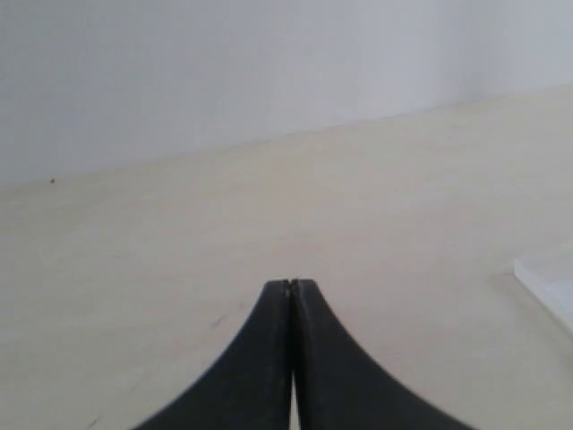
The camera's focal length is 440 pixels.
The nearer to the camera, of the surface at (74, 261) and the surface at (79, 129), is the surface at (74, 261).
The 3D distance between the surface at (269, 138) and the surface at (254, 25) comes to 17 centimetres.
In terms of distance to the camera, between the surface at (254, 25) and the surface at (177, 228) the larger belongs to the surface at (254, 25).
